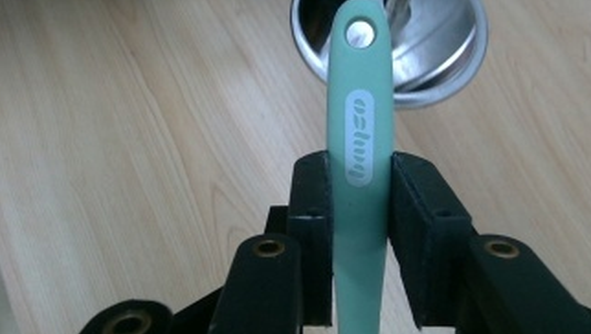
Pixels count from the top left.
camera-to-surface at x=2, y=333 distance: 243 mm.
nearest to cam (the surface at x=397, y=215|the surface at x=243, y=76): The surface at x=397, y=215.
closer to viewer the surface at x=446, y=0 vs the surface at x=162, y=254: The surface at x=162, y=254.
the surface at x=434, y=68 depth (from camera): 273 mm.
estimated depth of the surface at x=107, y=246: 243 mm.
